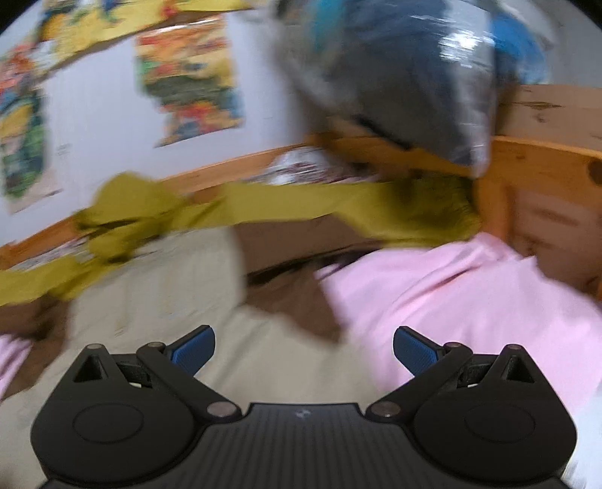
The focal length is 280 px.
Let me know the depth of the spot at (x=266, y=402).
197 millimetres.
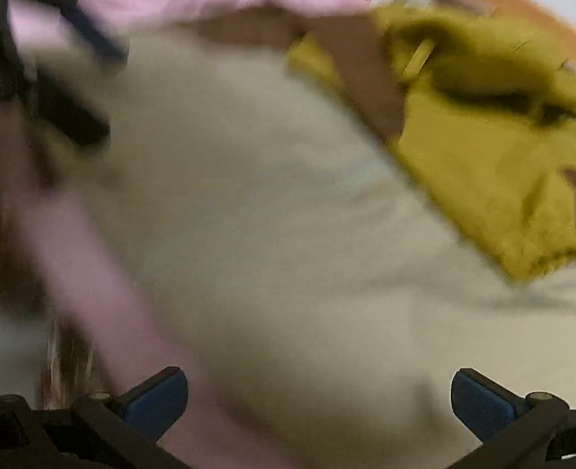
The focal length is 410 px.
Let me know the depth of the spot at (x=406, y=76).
393 millimetres.
